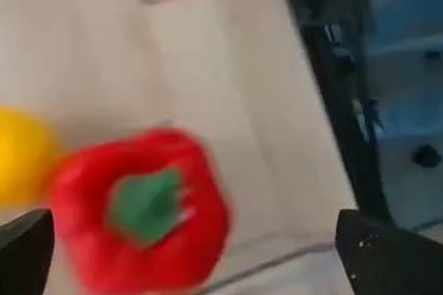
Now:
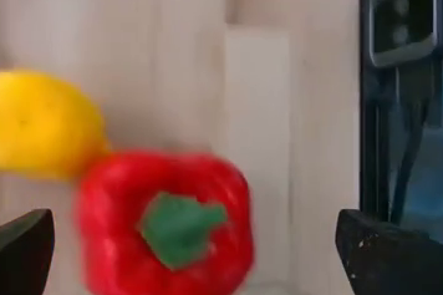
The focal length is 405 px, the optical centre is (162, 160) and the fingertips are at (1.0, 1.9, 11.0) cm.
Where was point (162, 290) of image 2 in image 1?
[148, 268]
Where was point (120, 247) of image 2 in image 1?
[94, 240]
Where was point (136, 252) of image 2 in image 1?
[111, 240]
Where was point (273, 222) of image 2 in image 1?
[250, 175]
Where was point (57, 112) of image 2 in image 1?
[3, 139]
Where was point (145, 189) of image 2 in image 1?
[102, 181]
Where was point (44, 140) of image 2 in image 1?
out of view
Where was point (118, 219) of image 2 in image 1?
[84, 216]
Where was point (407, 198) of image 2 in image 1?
[382, 123]
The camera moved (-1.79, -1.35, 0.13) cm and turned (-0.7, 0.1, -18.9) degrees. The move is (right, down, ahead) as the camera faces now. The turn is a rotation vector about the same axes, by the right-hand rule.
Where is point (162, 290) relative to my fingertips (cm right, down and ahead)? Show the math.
In image 1: (148, 268)
Lens distortion: small
Corrected for the turn = (148, 268) rotated by (0.7, -0.1, 18.9) degrees = (114, 252)
Disparity in x = 114 - 162 = -48 px
Pixels from centre = 114 - 162 = -48 px
Depth = (focal length * move right - pixels from centre * move ahead) / disparity = (405 * (-1.79) - (-48) * 0.13) / (-48) = (-724.95 - (-6.24)) / (-48) = -718.71 / (-48) = 15.0 cm
Right of the camera = (x - centre x) * depth / focal length = (162 - 162) * 15.0 / 405 = 0.0 cm
Down from the camera = (y - centre y) * depth / focal length = (290 - 160) * 15.0 / 405 = 4.8 cm
From the fingertips = (right, down, depth) - fingertips = (0.0, 4.8, 15.0) - (1.0, 1.9, 11.0) = (-1.0, 2.9, 4.0) cm
Would closing now pinch that exact spot? no
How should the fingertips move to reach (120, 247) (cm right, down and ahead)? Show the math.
In image 1: (94, 240)
Lens distortion: small
Corrected for the turn = (94, 240) rotated by (0.7, -0.1, 18.9) degrees = (72, 209)
Disparity in x = 72 - 120 = -48 px
Pixels from centre = 72 - 162 = -90 px
Depth = (focal length * move right - pixels from centre * move ahead) / disparity = (405 * (-1.79) - (-90) * 0.13) / (-48) = (-724.95 - (-11.7)) / (-48) = -713.25 / (-48) = 14.9 cm
Right of the camera = (x - centre x) * depth / focal length = (120 - 162) * 14.9 / 405 = -1.5 cm
Down from the camera = (y - centre y) * depth / focal length = (247 - 160) * 14.9 / 405 = 3.2 cm
From the fingertips = (right, down, depth) - fingertips = (-1.5, 3.2, 14.9) - (1.0, 1.9, 11.0) = (-2.5, 1.3, 3.9) cm
Would closing now pinch that exact spot? no
